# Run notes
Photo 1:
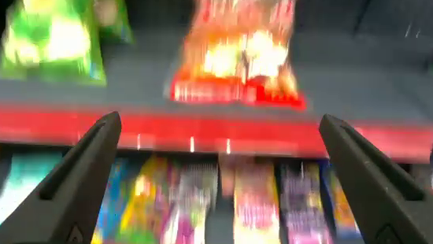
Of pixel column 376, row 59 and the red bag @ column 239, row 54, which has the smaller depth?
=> red bag @ column 239, row 54
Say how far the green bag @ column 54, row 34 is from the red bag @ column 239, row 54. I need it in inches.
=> 9.9
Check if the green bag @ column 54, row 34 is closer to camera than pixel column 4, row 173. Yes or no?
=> Yes.
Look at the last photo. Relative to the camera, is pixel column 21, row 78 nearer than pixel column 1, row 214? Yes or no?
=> Yes.
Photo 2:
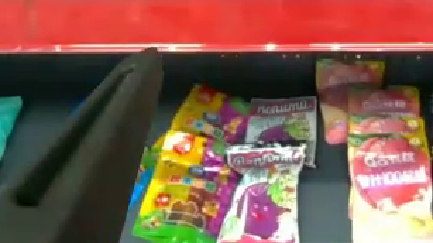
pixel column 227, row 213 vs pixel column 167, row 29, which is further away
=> pixel column 227, row 213
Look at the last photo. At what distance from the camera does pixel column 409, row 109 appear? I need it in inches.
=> 26.6
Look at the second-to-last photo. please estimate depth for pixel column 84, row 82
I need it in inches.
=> 14.4
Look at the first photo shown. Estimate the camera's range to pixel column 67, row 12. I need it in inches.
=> 13.9
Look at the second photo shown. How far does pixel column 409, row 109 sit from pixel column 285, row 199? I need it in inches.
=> 9.6
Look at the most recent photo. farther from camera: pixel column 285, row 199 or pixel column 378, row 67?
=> pixel column 378, row 67
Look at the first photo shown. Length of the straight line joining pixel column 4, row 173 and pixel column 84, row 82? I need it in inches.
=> 23.6
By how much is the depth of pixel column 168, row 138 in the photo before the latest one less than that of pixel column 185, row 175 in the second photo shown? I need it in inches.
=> 13.7
